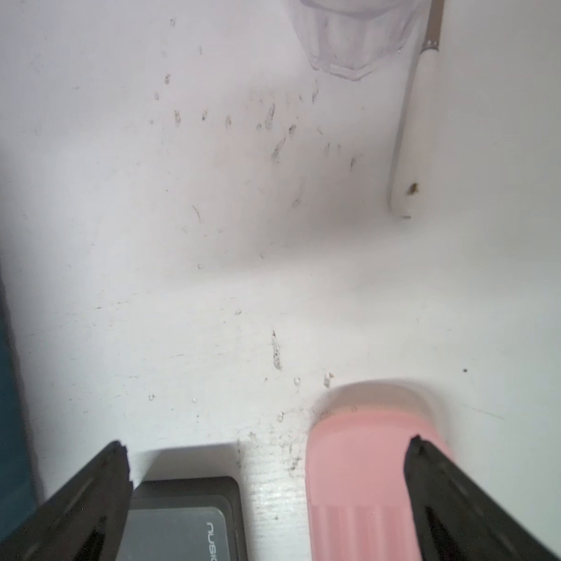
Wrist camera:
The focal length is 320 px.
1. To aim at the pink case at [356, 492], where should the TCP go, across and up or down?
Right by 1.8 inches and down by 2.9 inches.
